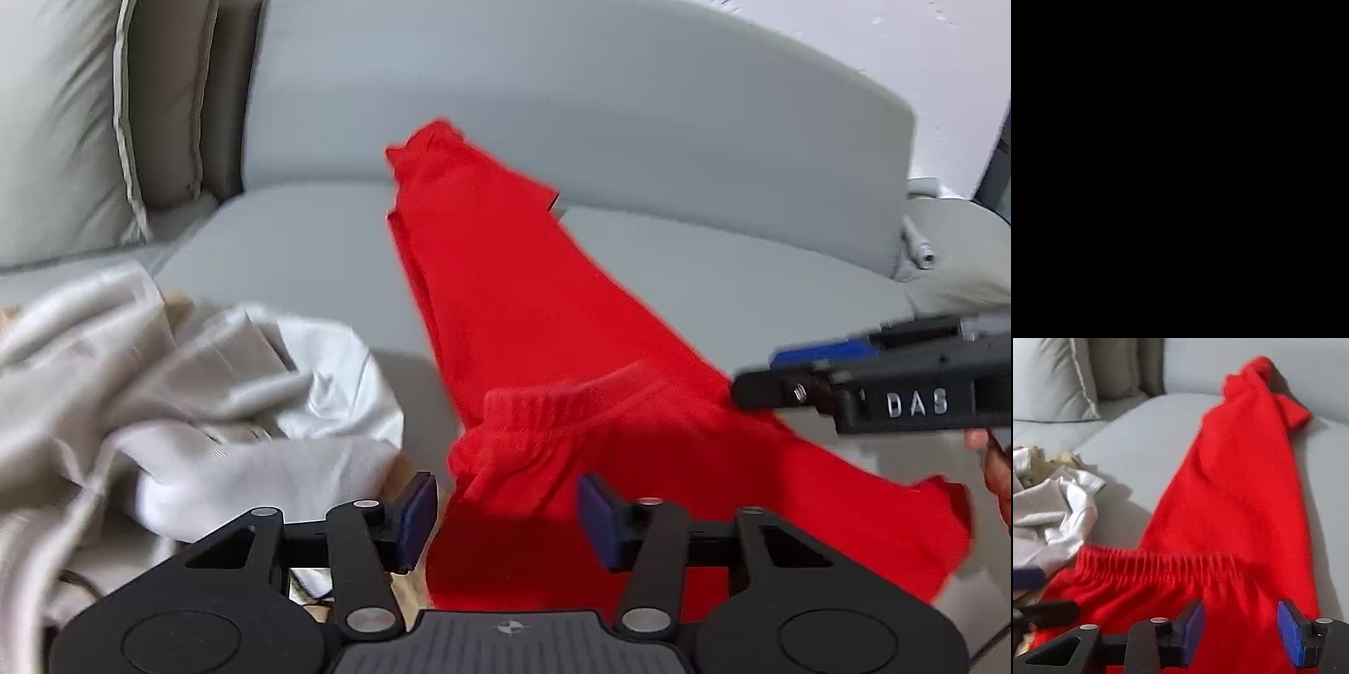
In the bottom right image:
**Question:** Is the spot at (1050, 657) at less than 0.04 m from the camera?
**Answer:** nope

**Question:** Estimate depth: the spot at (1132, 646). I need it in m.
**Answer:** Roughly 0.081 m.

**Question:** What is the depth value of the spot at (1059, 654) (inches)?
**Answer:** I'd estimate 3.0 in.

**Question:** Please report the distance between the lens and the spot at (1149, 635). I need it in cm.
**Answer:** Roughly 8.7 cm from the viewpoint.

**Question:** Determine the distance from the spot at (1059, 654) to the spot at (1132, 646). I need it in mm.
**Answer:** About 22 mm.

